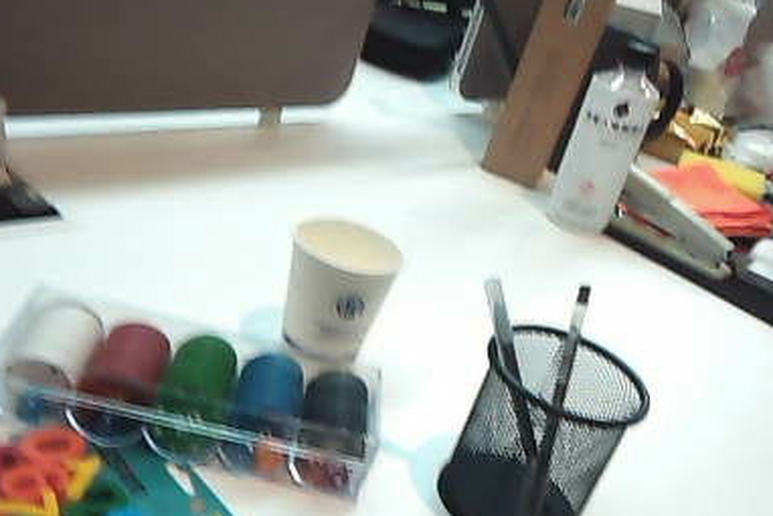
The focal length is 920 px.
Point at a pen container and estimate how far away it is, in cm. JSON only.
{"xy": [523, 472], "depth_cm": 48.7}
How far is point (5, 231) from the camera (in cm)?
65.2
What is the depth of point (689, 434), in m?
0.664
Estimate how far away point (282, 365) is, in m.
0.530
